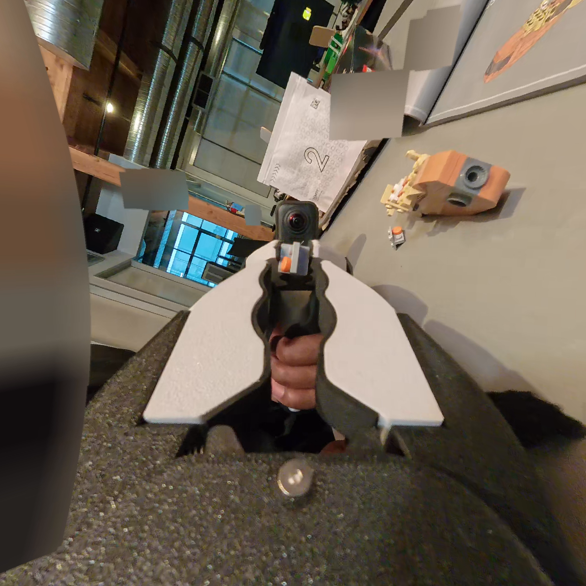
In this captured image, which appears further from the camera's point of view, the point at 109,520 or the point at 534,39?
the point at 534,39

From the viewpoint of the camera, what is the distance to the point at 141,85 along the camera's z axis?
4.040 m

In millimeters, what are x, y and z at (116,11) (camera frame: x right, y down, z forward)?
(-2096, -3372, 3246)

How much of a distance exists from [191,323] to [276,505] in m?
0.057

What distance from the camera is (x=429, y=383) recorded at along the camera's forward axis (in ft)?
0.235

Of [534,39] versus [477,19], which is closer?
[534,39]

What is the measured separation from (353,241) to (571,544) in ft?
0.982

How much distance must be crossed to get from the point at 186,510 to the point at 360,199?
38.9 cm

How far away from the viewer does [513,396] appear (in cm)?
11.8

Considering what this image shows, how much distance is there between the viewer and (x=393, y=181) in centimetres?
30.0

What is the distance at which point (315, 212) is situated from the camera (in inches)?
11.16

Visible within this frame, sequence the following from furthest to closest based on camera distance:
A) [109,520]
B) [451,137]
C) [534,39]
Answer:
[451,137], [534,39], [109,520]

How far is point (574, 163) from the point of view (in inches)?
4.93

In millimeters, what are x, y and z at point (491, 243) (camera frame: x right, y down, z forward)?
(111, -28, 154)

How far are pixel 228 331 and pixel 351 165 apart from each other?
416mm

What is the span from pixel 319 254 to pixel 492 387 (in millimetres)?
102

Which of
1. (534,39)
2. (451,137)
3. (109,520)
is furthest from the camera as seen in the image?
(451,137)

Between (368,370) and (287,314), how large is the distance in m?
0.153

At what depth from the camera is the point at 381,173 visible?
0.341m

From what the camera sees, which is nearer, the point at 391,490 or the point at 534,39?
the point at 391,490

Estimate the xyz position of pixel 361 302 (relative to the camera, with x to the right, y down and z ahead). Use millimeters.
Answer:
(24, 3, 99)

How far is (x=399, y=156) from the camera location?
308mm

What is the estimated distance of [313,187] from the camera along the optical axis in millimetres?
478
